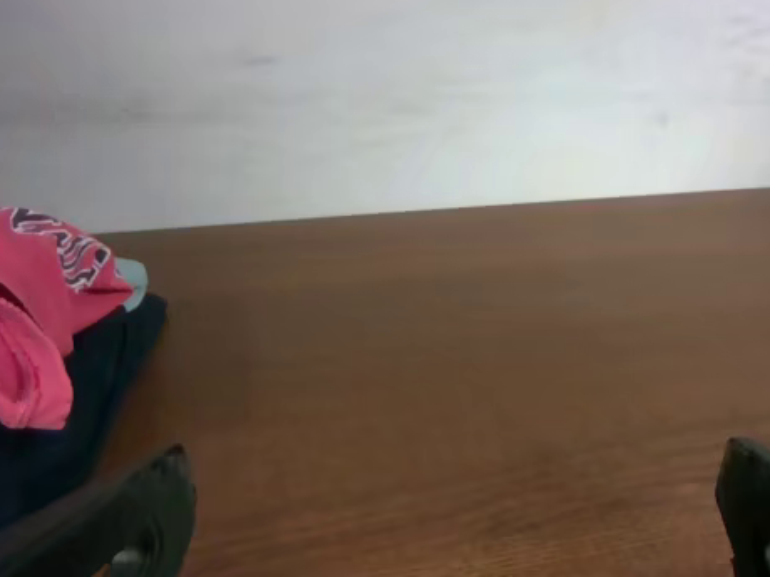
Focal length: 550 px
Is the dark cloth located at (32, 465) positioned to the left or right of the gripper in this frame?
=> Left
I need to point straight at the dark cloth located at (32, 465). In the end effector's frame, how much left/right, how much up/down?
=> 20.3 centimeters to the left; 12.2 centimeters down
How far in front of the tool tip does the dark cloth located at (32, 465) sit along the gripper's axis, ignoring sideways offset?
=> Roughly 11.9 centimeters
